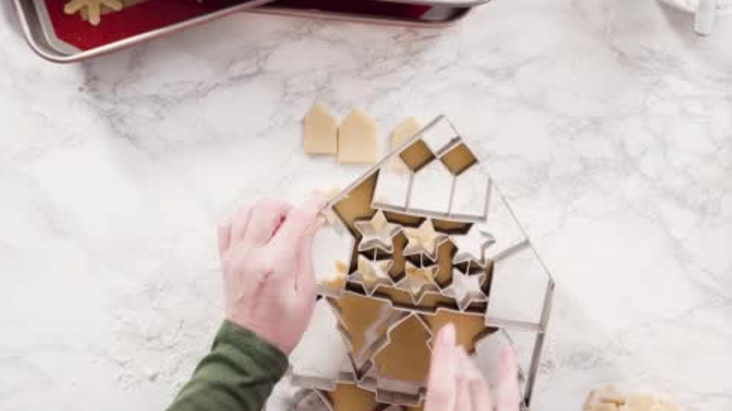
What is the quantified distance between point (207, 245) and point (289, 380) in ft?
0.48

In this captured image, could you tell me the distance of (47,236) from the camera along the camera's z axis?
775 millimetres

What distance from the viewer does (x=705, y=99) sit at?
31.0 inches

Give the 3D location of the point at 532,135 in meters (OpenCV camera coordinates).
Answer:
(0.16, -0.07, 0.78)

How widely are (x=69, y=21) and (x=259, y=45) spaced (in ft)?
0.54

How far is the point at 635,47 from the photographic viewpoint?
785 millimetres

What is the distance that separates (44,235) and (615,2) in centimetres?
57

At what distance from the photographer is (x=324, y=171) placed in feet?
2.56

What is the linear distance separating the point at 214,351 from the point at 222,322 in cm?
8

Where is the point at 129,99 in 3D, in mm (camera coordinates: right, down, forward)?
(-218, -98, 774)

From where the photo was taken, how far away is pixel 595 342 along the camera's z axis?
30.6 inches

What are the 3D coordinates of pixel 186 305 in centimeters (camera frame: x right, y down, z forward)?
(-17, 9, 77)

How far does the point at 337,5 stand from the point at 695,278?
1.38 ft

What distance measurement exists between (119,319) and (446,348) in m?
0.32

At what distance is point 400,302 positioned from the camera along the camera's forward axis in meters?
0.66

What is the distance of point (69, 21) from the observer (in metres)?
0.73

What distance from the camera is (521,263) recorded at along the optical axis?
77 cm

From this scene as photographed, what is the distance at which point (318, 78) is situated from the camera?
0.78m
